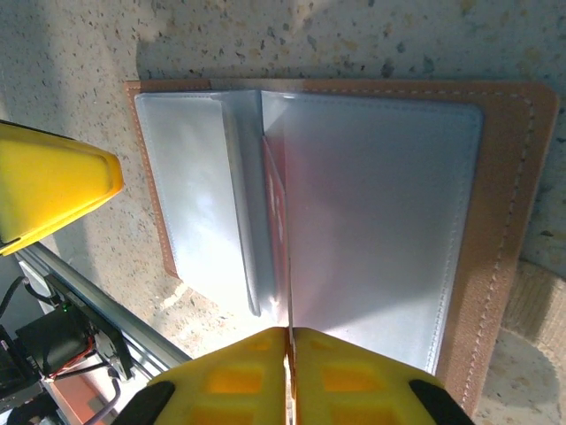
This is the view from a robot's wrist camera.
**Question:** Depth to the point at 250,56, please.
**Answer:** The distance from the camera to the point at 250,56 is 111 millimetres.

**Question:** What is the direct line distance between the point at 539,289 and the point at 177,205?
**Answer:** Straight-line distance, the point at 539,289 to the point at 177,205: 134 millimetres.

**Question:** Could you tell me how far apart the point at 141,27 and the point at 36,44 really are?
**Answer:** Between the point at 141,27 and the point at 36,44, the distance is 122 millimetres.

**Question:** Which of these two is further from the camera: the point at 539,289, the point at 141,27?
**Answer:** Of the point at 539,289 and the point at 141,27, the camera is farther from the point at 141,27.

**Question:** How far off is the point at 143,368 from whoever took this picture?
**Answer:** The point at 143,368 has a depth from the camera of 363 millimetres.

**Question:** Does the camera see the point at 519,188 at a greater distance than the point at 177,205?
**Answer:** nope

